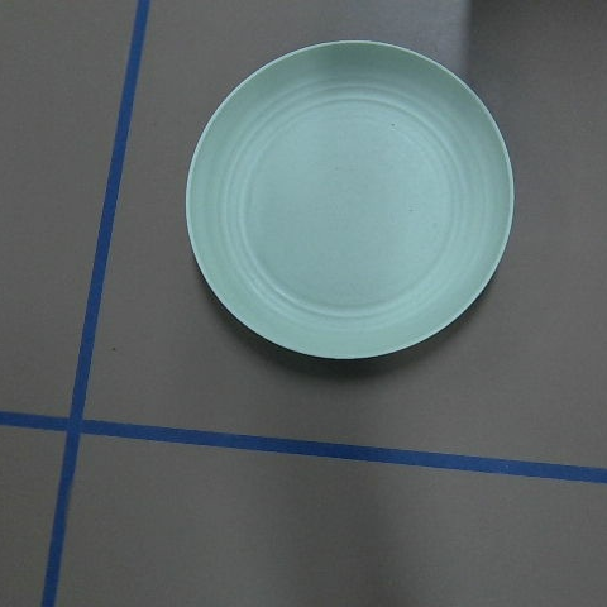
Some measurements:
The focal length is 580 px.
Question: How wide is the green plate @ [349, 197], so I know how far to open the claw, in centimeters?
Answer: 23.9cm.

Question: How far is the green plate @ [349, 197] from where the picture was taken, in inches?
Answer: 17.2in.

